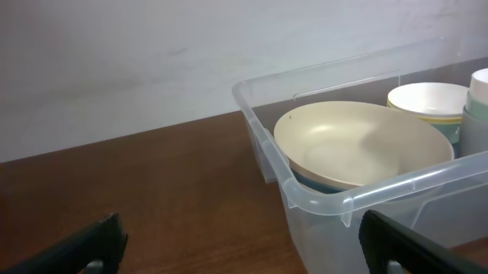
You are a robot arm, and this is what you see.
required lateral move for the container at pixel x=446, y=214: right
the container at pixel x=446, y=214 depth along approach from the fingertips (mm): 80
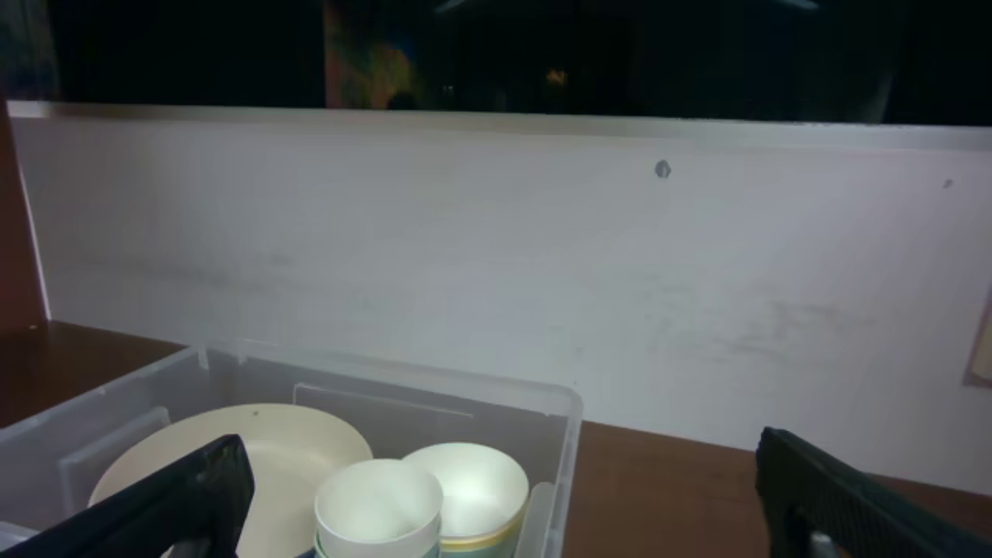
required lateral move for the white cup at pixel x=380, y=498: left
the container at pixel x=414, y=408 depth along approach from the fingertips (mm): 324
